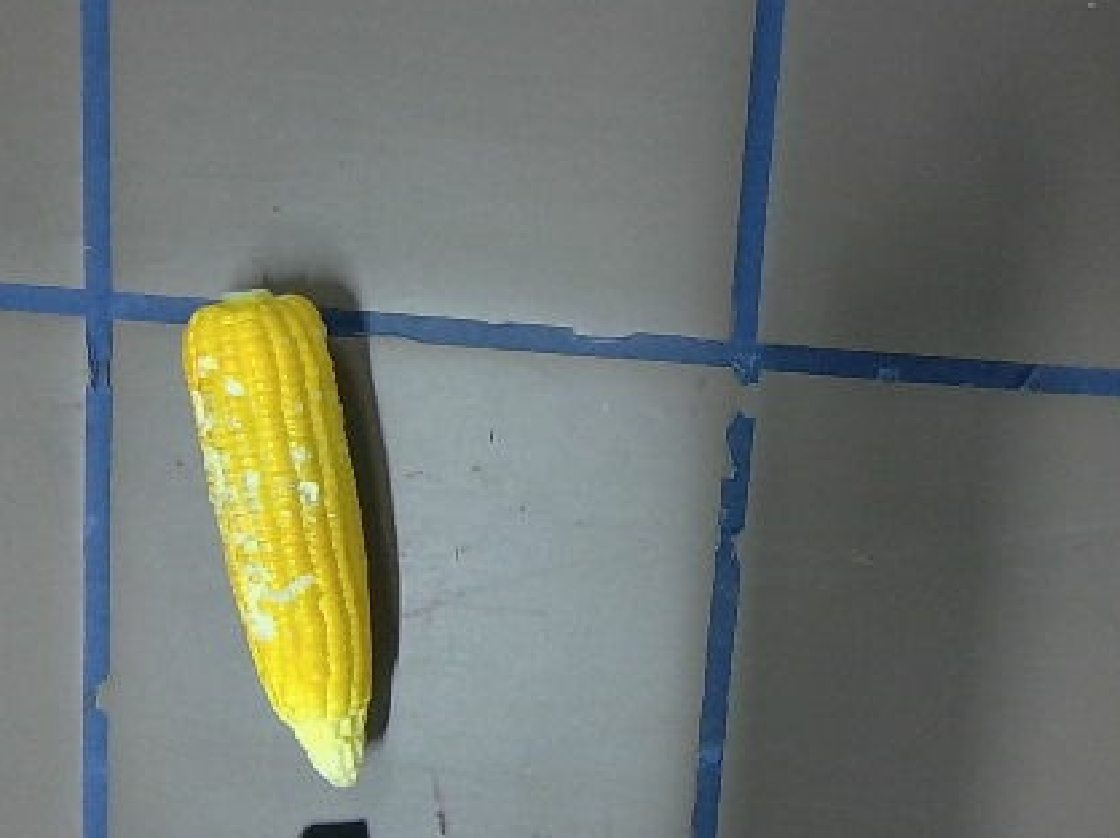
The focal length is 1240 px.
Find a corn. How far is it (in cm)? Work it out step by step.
Location: (258, 370)
Endpoints: (243, 296), (344, 786)
Size in the image = sqrt((344 - 243)^2 + (786 - 296)^2) = 500 px
Real size ≈ 18.1 cm
Distance from the camera = focal length * real size / size in the image = 1240 * 18.1 / 500 = 44.9 cm
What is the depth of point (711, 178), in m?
0.437
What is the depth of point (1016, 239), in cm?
43.7
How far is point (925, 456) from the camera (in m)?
0.451
